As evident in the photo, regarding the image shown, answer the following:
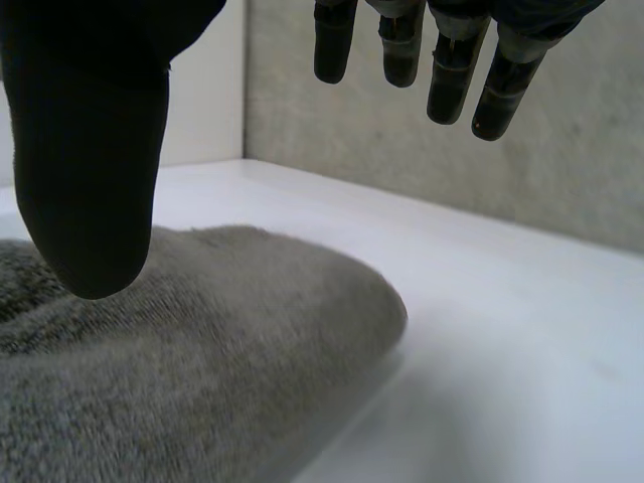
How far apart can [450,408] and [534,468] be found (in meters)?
0.050

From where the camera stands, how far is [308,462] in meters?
0.190

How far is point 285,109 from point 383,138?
25.2cm

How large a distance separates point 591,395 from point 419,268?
0.198 m

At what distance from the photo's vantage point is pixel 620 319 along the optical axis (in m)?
0.359

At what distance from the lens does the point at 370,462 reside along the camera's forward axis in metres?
0.194

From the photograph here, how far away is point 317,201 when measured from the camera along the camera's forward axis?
0.650m

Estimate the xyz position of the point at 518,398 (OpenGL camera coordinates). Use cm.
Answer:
(12.5, -10.0, -24.6)

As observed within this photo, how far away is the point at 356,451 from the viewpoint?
0.654 ft

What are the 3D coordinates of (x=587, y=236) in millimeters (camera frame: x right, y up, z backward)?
(386, 2, -564)

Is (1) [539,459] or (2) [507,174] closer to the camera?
(1) [539,459]

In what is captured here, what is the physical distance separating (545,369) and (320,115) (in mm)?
651

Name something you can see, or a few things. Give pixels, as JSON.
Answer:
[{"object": "towel", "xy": [192, 363]}]

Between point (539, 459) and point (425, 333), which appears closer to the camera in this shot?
point (539, 459)

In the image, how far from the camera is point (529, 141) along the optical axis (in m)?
0.582

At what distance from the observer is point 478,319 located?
33.2 centimetres

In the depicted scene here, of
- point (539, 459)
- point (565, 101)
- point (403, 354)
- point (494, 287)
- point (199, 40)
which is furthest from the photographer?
point (199, 40)

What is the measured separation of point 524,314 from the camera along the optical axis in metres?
0.347
